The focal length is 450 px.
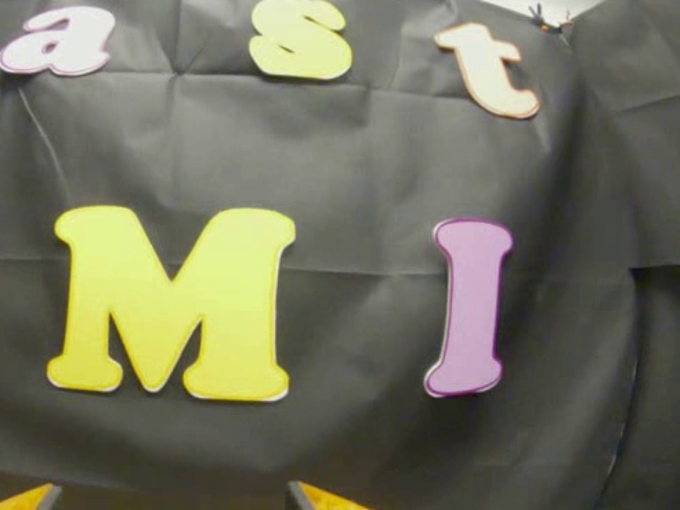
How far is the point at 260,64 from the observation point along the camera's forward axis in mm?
711

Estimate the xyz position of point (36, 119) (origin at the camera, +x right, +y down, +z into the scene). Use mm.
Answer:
(-452, -269, 560)

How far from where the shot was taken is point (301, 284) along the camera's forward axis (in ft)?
2.00

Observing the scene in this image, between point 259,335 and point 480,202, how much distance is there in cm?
44.2

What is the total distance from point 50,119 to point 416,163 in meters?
0.59

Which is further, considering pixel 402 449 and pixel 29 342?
pixel 402 449

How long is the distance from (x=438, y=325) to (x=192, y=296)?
35.9 cm

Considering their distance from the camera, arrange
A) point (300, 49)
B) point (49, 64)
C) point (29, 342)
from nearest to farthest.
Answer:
1. point (29, 342)
2. point (49, 64)
3. point (300, 49)

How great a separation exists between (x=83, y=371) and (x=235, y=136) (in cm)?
45.3

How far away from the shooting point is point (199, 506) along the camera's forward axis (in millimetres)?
519

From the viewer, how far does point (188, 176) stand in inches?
23.90

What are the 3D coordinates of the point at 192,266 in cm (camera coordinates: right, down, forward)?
(-19.7, 1.6, 57.6)

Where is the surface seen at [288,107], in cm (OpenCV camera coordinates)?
(-6.7, -27.3, 69.2)

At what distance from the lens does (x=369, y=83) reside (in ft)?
2.50

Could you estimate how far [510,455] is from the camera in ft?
2.17

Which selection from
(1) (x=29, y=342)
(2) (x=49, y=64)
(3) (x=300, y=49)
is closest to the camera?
(1) (x=29, y=342)

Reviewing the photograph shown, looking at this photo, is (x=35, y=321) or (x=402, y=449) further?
(x=402, y=449)

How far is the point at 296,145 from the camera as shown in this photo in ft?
2.20

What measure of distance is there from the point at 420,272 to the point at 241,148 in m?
0.34

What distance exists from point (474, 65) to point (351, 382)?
75.2 cm

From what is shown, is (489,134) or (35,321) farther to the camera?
(489,134)

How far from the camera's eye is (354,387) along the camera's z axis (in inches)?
23.39

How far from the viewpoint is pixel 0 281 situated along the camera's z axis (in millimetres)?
501
